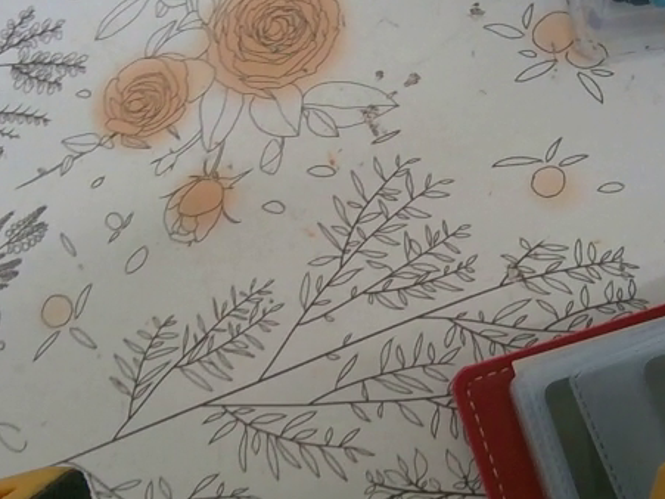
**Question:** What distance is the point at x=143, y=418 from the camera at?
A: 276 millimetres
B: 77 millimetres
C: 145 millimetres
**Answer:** C

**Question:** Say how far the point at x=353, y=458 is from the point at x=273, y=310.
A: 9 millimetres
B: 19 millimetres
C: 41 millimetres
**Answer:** C

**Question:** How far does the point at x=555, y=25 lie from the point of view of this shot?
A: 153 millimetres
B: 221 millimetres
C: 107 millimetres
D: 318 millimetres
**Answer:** A

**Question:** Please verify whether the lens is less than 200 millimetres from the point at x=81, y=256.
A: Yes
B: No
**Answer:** A

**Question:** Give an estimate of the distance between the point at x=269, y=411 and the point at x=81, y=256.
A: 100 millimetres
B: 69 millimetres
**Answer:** B

